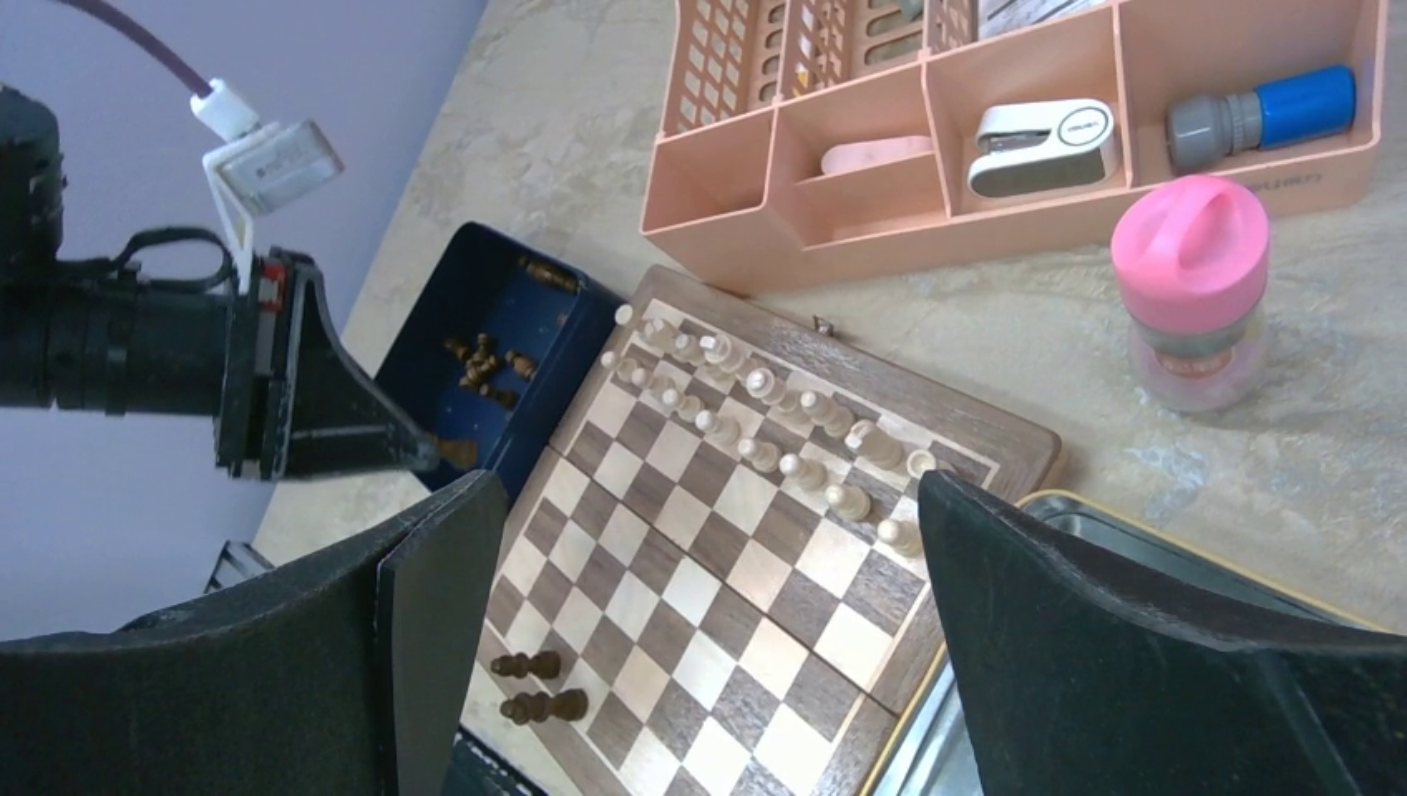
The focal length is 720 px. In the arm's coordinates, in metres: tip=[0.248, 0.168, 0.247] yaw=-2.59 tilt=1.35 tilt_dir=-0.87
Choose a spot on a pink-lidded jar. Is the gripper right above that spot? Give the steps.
Pink-lidded jar: pixel (1188, 247)
Spot straight below the gripper: (986, 605)
Error right in the picture: about 0.099 m
Error up in the picture: about 0.082 m
Picture right, in the arm's axes = (cos(yaw), sin(yaw)) = (cos(-2.59), sin(-2.59)) = (-0.852, -0.524)
Picture up, in the arm's axes = (-sin(yaw), cos(yaw)) = (0.524, -0.852)
Move = error right * picture right + error up * picture up = 0.099 * (-0.852, -0.524) + 0.082 * (0.524, -0.852) = (-0.041, -0.122) m
Goal = tip + move = (0.248, 0.168) + (-0.041, -0.122) = (0.207, 0.046) m
Length of the move = sqrt((-0.041)^2 + (-0.122)^2) = 0.129 m
Lined up (within 0.02 m)? 0.129 >= 0.02, so no
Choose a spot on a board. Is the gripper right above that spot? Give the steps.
Board: pixel (730, 612)
Spot straight below the gripper: (986, 605)
Error right in the picture: about -0.130 m
Error up in the picture: about 0.007 m
Picture right, in the arm's axes = (cos(yaw), sin(yaw)) = (cos(-2.59), sin(-2.59)) = (-0.852, -0.524)
Picture up, in the arm's axes = (-sin(yaw), cos(yaw)) = (0.524, -0.852)
Move = error right * picture right + error up * picture up = -0.130 * (-0.852, -0.524) + 0.007 * (0.524, -0.852) = (0.114, 0.062) m
Goal = tip + move = (0.248, 0.168) + (0.114, 0.062) = (0.362, 0.230) m
Length of the move = sqrt(0.114^2 + 0.062^2) = 0.130 m
Lined up (within 0.02 m)? 0.130 >= 0.02, so no
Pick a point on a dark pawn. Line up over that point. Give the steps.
Dark pawn: pixel (515, 664)
Spot straight below the gripper: (986, 605)
Error right in the picture: about -0.261 m
Error up in the picture: about -0.016 m
Picture right, in the arm's axes = (cos(yaw), sin(yaw)) = (cos(-2.59), sin(-2.59)) = (-0.852, -0.524)
Picture up, in the arm's axes = (-sin(yaw), cos(yaw)) = (0.524, -0.852)
Move = error right * picture right + error up * picture up = -0.261 * (-0.852, -0.524) + (-0.016) * (0.524, -0.852) = (0.214, 0.150) m
Goal = tip + move = (0.248, 0.168) + (0.214, 0.150) = (0.462, 0.318) m
Length of the move = sqrt(0.214^2 + 0.150^2) = 0.261 m
Lined up to begin with (within 0.02 m)? 0.261 >= 0.02, so no
